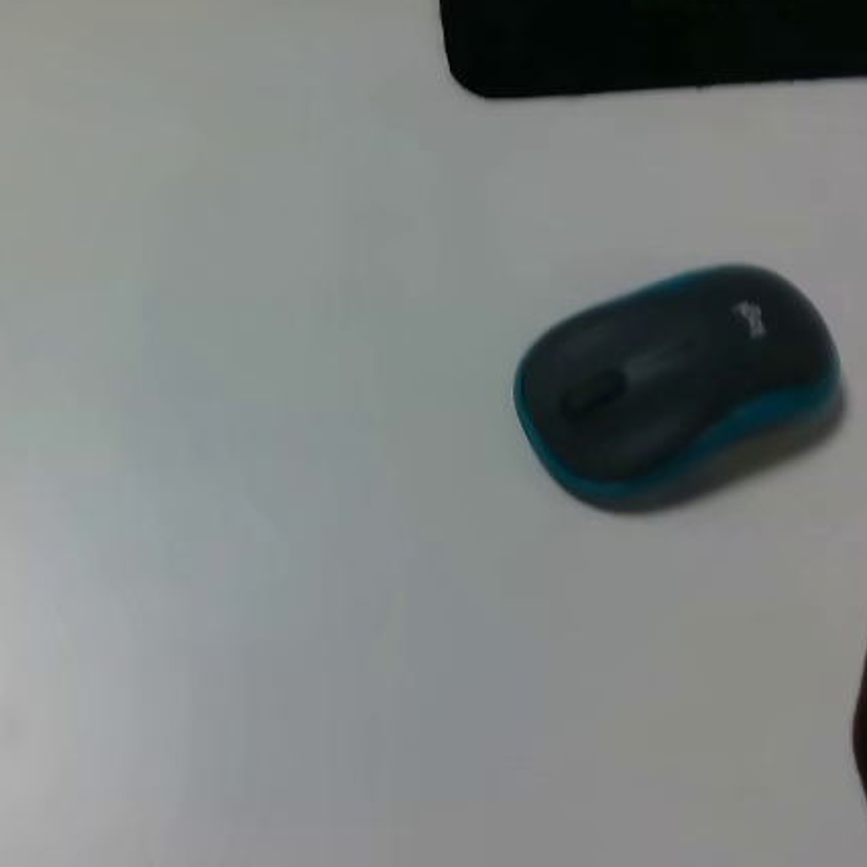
> What is the fingertip distance to the mouse?
A. 12.6cm
B. 6.2cm
C. 25.8cm
C. 25.8cm
